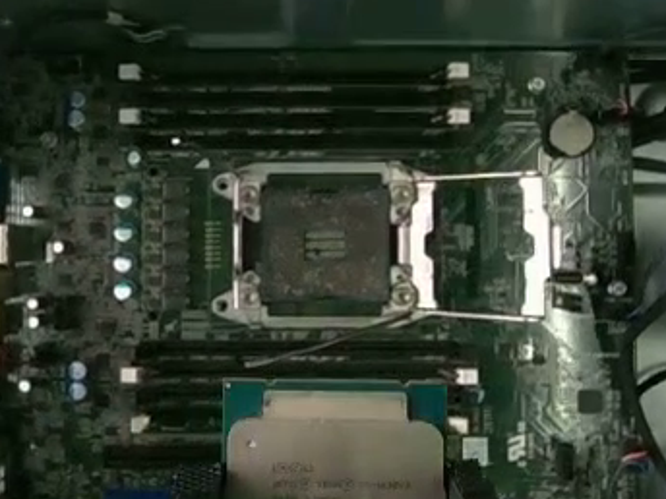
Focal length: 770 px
The surface at [72, 207] has a depth from the camera of 349 mm.
Of the surface at [585, 10] and the surface at [339, 322], the lower depth value goes to the surface at [585, 10].
The surface at [6, 147] has a depth from the camera of 347 mm.
The depth of the surface at [345, 306] is 356 mm.
